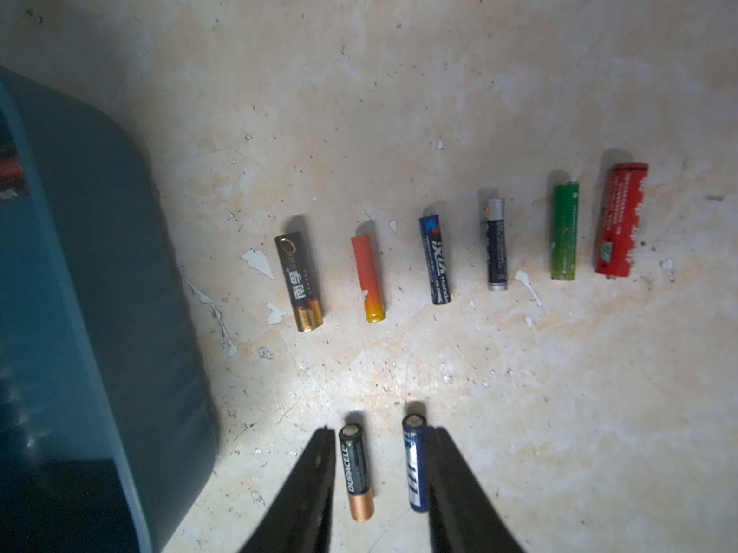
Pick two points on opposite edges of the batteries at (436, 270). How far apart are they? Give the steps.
Physical size ≈ 4.1 cm
Edge pixels: (428, 216), (441, 303)
Size in pixels = √((441 - 428)² + (303 - 216)²) = 88 px
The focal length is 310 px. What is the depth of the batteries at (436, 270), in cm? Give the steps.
Distance from the camera = focal length × physical size / size in pixels = 310 × 4.1 / 88 = 14.4 cm
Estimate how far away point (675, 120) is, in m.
0.141
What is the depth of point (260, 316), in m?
0.180
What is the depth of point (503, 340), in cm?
16.5
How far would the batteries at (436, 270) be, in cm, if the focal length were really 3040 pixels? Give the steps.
Distance from the camera = focal length × physical size / size in pixels = 3040 × 4.1 / 88 = 141.6 cm
